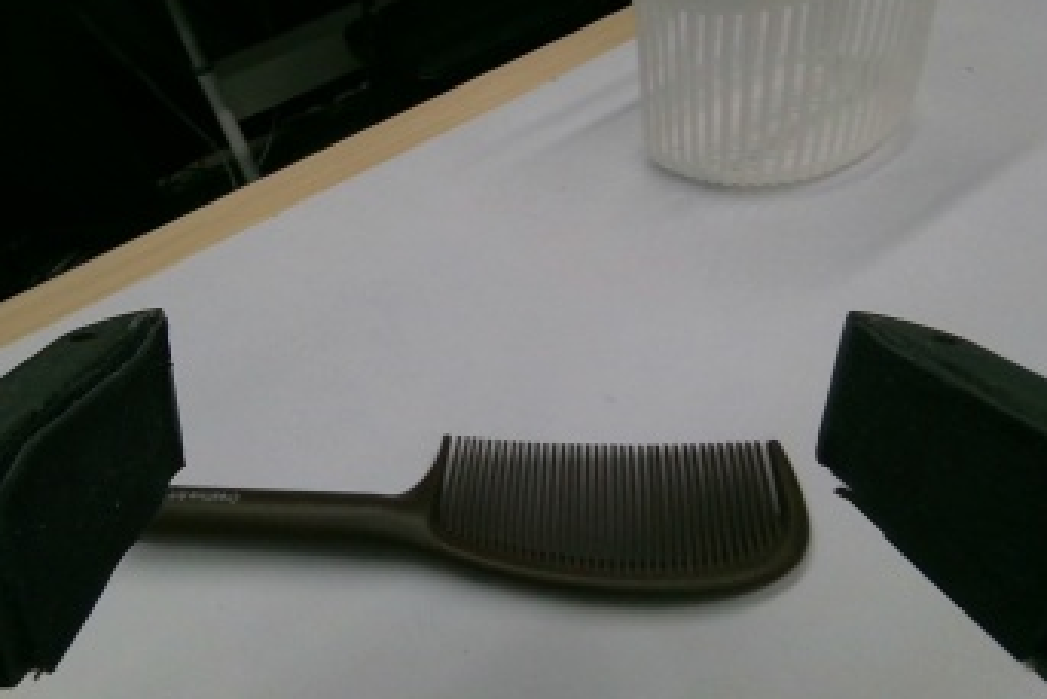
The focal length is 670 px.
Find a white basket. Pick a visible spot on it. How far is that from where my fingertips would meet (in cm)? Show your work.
Where the fingertips would meet: pixel (511, 345), depth ≈ 11.2 cm
White basket: pixel (782, 47), depth ≈ 24.5 cm
Ahead = object depth - fingertip depth = 24.5 - 11.2 = 13.3 cm
Right of the fingertips ≈ 11.3 cm
Down from the fingertips ≈ -10.9 cm
Straight-line distance = sqrt(ahead^2 + right^2 + down^2) = sqrt(13.3^2 + 11.3^2 + (-10.9)^2) = 20.6 cm
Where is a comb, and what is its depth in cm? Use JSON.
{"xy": [673, 520], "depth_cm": 18.7}
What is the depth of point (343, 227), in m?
0.350
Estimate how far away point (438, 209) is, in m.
0.342
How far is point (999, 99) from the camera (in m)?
0.304
